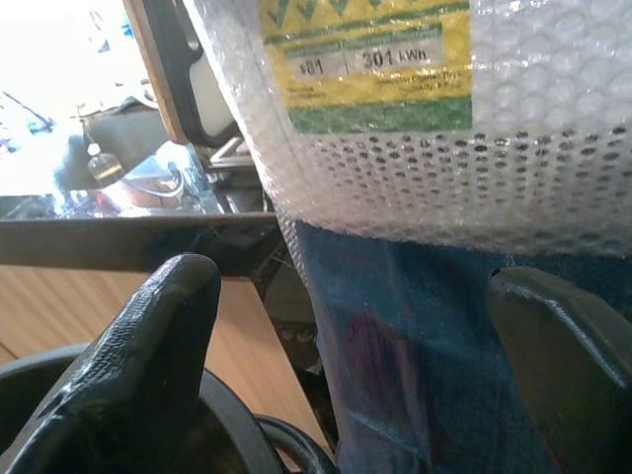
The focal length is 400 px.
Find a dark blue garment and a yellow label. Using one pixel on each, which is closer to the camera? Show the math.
Dark blue garment: pixel (427, 397), depth ≈ 29.1 cm
Yellow label: pixel (339, 53), depth ≈ 14.8 cm
Comparison: 14.8 < 29.1
Closer: yellow label
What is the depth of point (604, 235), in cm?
16.4
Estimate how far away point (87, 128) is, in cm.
105.1
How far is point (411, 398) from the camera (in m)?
0.303
